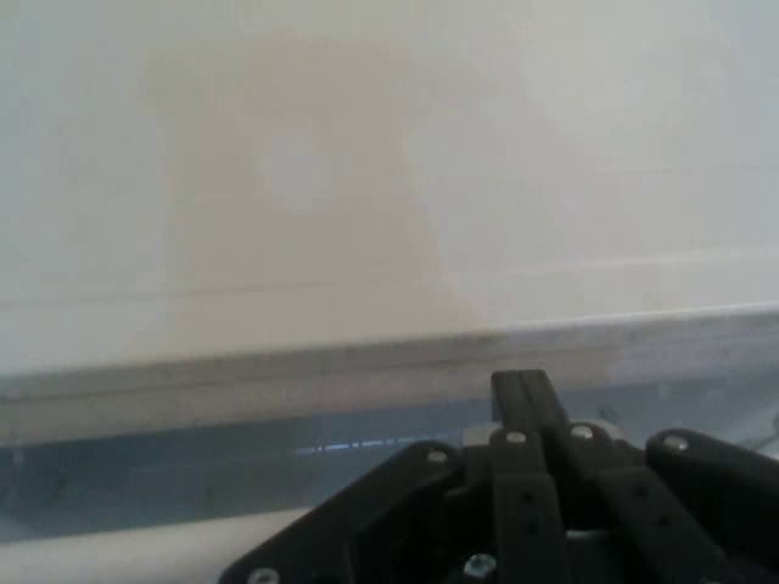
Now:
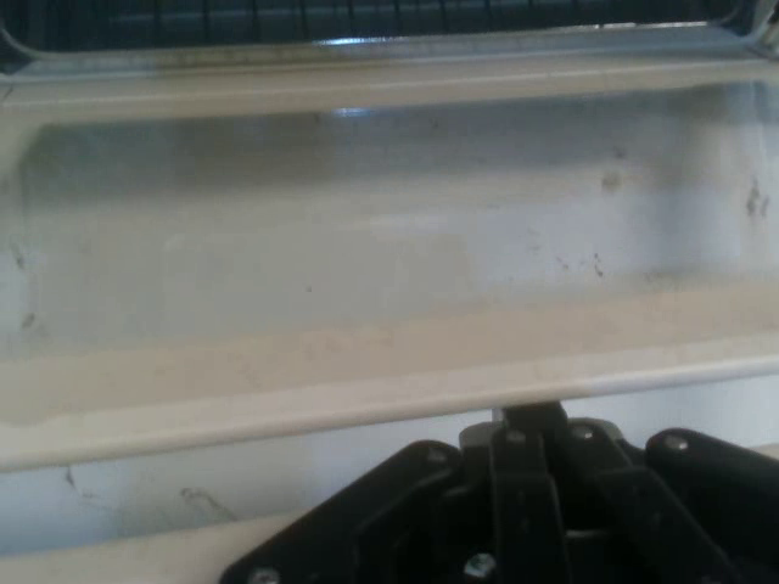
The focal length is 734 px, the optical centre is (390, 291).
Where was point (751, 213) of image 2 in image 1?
out of view
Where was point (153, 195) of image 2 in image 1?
out of view
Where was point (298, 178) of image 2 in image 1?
out of view
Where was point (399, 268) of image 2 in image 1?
out of view
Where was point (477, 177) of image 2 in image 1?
out of view
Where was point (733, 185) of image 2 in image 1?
out of view
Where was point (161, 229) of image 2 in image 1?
out of view
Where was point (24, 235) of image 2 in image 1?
out of view
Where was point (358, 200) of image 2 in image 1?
out of view
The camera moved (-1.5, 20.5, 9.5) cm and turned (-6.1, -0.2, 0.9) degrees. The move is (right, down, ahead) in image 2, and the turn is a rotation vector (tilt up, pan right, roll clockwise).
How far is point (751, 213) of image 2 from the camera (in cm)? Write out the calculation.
Same point in image 1: out of view, so can't triangulate
Estimated depth ≈ 38.4 cm
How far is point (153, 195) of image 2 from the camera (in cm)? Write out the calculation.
Same point in image 1: out of view, so can't triangulate
Estimated depth ≈ 35.6 cm
